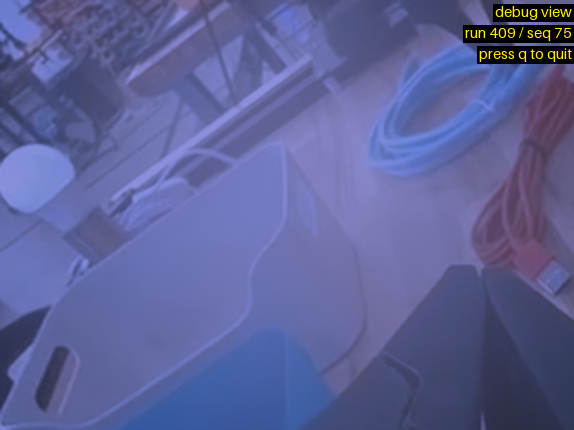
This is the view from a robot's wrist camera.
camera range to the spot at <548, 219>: 36 cm
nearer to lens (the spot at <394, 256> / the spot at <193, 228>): the spot at <394, 256>
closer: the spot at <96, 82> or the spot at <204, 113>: the spot at <204, 113>
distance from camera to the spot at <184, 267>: 51 cm
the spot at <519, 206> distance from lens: 36 cm
